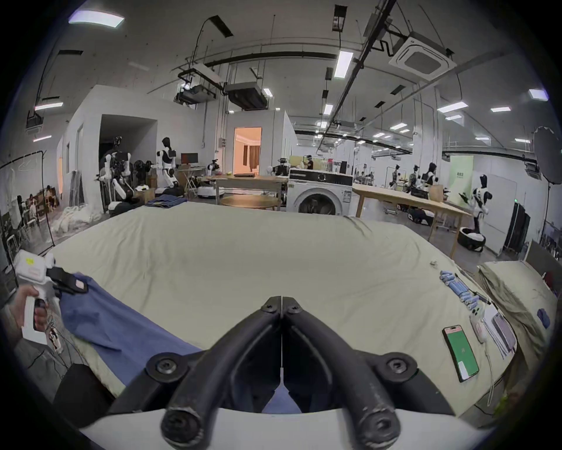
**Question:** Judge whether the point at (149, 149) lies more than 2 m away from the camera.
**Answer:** Yes.

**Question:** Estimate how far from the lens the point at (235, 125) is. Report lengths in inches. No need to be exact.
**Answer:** 223 in.

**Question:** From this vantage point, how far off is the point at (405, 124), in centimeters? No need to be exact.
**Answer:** 467 cm.

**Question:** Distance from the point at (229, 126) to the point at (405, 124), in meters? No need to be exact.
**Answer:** 7.18 m.

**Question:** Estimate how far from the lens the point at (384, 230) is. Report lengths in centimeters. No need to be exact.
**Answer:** 86 cm.

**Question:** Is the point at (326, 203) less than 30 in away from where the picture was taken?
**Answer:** No.

